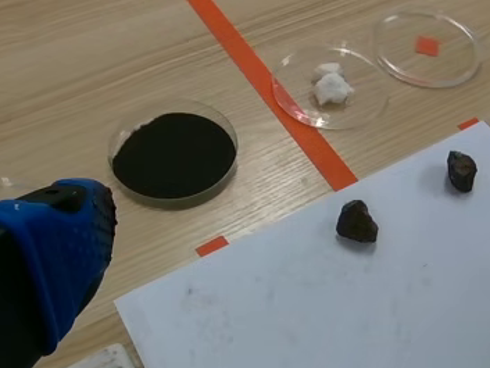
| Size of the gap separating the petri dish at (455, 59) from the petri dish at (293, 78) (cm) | 1.1 cm |
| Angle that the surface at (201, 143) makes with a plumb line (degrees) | 88° |
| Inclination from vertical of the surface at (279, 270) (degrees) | 90° |
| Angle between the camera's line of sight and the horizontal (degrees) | 54° |
